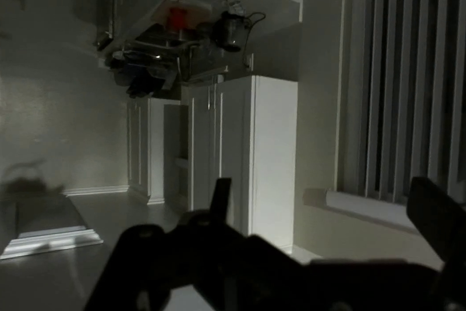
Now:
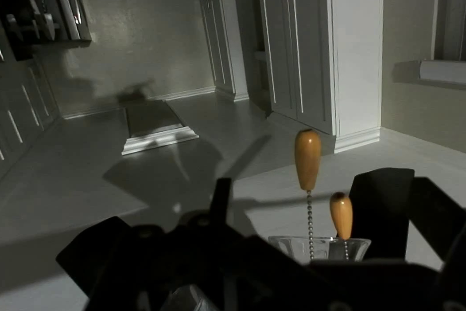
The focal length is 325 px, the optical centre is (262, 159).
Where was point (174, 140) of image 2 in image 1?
[72, 245]
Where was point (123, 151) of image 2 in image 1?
[2, 255]
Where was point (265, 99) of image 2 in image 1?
[182, 205]
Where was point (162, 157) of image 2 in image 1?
[53, 265]
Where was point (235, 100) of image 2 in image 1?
[149, 202]
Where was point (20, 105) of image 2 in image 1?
out of view
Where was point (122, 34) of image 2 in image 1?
[35, 122]
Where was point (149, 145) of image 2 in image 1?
[39, 248]
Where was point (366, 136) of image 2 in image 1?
hidden
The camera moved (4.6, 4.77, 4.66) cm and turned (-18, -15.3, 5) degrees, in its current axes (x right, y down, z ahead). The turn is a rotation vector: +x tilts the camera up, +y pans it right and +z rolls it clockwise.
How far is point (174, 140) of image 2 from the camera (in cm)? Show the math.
In image 1: (72, 245)
Lens distortion: small
With the camera's turn undone = (72, 245) rotated by (18, 15.3, -5) degrees = (182, 148)
Shift in x = 182 − 174 = 8 px, too small to triangulate
Depth ≈ 229.2 cm
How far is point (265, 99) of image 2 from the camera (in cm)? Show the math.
In image 1: (182, 205)
Lens distortion: small
With the camera's turn undone = (182, 205) rotated by (18, 15.3, -5) degrees = (271, 105)
Shift in x = 271 − 265 = 6 px, too small to triangulate
Depth ≈ 341.4 cm
